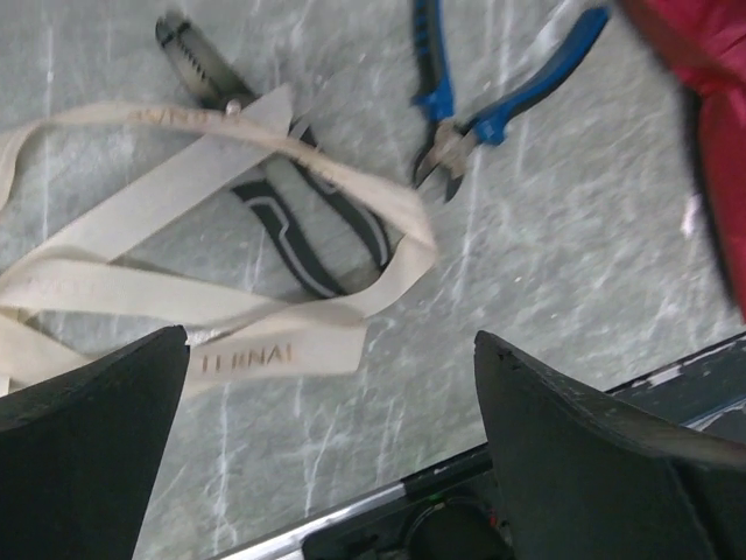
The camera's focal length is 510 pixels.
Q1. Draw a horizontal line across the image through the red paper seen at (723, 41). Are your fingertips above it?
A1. No

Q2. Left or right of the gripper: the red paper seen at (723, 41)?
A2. Right

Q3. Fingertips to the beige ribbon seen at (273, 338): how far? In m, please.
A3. 0.154 m

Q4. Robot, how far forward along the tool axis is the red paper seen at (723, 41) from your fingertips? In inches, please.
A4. 8.8 in

